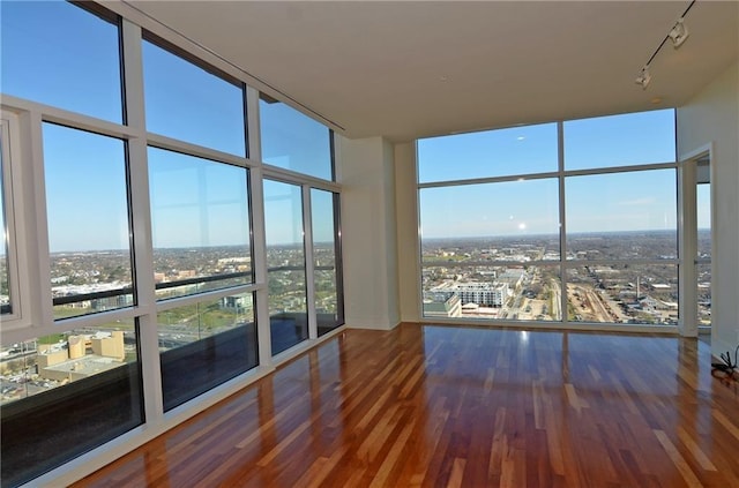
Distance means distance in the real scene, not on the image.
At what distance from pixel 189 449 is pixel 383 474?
1.37 meters

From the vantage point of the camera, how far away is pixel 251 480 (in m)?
2.32

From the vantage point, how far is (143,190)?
290 cm

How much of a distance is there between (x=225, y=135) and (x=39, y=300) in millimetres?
2141

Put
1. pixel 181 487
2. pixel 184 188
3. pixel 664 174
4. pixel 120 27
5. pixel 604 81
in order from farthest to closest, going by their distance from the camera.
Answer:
pixel 664 174
pixel 604 81
pixel 184 188
pixel 120 27
pixel 181 487

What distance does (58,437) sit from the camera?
249cm

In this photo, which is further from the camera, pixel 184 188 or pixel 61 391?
pixel 184 188

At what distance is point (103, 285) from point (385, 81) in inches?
116

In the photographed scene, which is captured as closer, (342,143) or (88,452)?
(88,452)

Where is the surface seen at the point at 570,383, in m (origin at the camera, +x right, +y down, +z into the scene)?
(1.86, 1.29, 3.62)

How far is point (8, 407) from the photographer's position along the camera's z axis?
2.21m

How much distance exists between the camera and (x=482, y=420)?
9.71 feet

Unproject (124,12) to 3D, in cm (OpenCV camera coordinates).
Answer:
(-166, -157, 264)

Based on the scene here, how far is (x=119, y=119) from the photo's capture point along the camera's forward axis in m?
2.81

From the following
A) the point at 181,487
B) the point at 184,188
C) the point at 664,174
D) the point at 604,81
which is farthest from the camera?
the point at 664,174

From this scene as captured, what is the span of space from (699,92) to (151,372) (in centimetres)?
618

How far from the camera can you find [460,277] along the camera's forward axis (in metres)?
6.35

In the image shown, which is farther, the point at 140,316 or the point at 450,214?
the point at 450,214

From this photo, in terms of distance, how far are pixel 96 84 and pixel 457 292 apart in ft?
17.4

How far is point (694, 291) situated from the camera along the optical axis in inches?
200

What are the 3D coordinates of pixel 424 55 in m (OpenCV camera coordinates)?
(0.46, -1.59, 3.31)

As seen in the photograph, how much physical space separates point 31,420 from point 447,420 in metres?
2.71

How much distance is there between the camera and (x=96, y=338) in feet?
8.76
